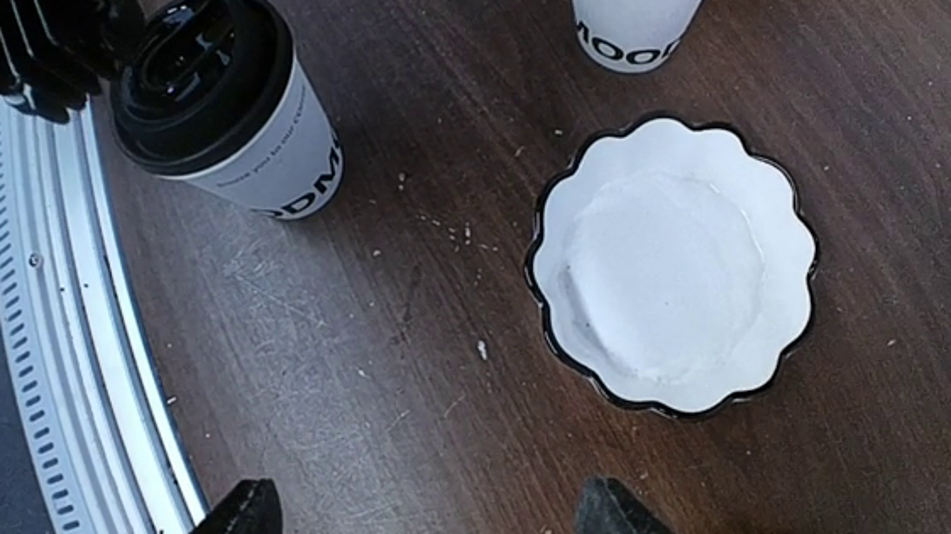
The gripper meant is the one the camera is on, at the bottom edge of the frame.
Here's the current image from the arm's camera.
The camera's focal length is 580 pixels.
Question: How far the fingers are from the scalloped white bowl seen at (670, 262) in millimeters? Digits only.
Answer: 218

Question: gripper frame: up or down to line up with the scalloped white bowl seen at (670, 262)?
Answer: down

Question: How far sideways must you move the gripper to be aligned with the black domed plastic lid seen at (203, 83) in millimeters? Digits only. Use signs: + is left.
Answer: +84

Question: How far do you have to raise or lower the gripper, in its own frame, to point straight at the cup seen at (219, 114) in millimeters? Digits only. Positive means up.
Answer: +37

